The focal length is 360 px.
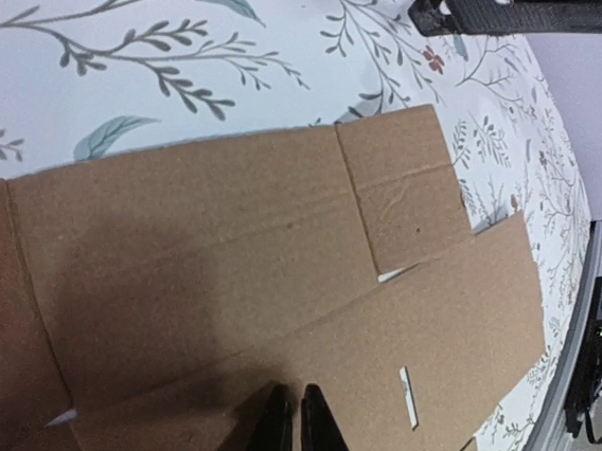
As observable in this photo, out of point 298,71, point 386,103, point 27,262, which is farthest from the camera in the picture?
point 386,103

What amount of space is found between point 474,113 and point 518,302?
11.6cm

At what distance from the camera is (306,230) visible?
4.32 inches

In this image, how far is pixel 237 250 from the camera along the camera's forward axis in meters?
0.096

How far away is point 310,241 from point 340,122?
0.047 metres

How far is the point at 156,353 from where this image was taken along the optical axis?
0.080m

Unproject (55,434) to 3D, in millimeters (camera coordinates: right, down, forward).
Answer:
(-58, 50, 62)

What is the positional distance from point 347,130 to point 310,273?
0.052m

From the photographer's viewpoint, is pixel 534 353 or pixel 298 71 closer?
pixel 298 71

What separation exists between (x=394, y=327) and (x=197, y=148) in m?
0.091

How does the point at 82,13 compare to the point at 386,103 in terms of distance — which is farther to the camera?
the point at 386,103

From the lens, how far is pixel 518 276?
0.190 m

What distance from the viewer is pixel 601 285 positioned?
33.2 centimetres

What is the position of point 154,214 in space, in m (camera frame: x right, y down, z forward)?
(-0.036, -0.003, 0.085)

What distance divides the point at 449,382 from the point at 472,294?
0.141 feet

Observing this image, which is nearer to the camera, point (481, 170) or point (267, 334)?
point (267, 334)

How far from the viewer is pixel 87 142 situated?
0.078 meters

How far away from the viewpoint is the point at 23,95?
0.227 ft

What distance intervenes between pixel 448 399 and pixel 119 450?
13.3 centimetres

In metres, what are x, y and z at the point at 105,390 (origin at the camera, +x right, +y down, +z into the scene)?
(-0.046, 0.039, 0.071)

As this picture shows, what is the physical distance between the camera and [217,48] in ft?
0.338

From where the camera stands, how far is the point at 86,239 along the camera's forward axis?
0.074m

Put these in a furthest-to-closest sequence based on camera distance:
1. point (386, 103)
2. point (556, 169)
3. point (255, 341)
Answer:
1. point (556, 169)
2. point (386, 103)
3. point (255, 341)
